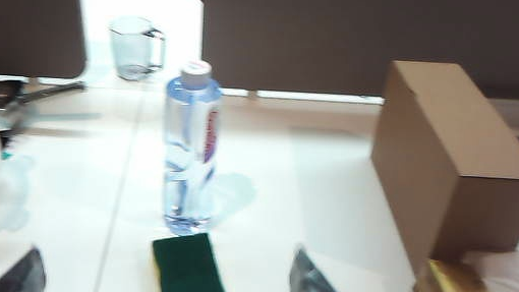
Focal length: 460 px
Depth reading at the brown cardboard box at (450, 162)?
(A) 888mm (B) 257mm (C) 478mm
C
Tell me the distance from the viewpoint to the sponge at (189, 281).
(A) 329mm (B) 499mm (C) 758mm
B
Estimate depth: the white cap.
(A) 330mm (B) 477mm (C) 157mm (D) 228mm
B
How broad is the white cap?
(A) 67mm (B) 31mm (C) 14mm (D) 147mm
B
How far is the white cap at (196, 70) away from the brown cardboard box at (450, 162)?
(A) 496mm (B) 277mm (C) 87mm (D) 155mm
B
